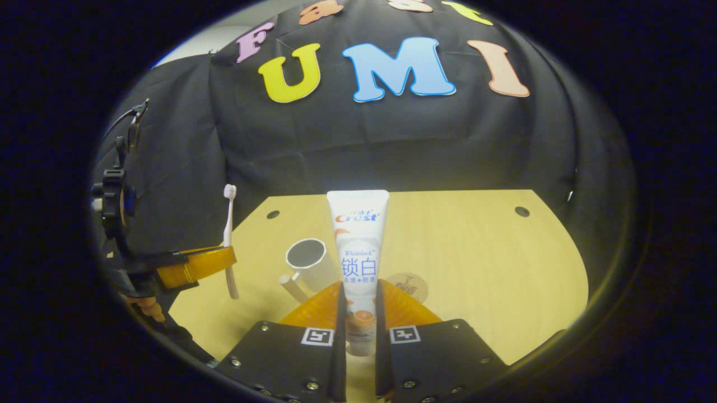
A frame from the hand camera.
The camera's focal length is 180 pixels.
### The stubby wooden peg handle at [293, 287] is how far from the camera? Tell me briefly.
Looks like 240mm.

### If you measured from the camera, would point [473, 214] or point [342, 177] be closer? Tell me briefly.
Point [473, 214].

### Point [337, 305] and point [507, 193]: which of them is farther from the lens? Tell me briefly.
Point [507, 193] is further away.

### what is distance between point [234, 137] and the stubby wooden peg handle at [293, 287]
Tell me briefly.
About 917mm, straight-line.

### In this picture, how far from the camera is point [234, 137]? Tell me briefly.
I'd estimate 717mm.

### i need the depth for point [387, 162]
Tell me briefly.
Depth: 638mm.

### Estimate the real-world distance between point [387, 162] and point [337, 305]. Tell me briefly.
Around 606mm.

